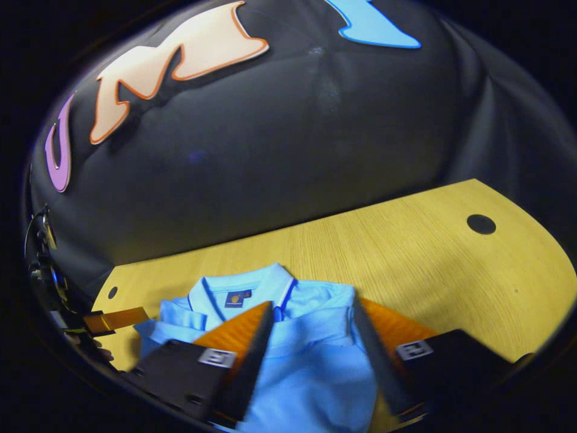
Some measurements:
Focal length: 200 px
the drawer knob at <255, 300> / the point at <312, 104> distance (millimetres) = not in this picture
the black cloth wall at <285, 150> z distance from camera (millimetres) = 268
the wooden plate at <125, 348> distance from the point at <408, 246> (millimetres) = no wooden plate in this image
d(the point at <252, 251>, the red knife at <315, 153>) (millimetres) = not visible
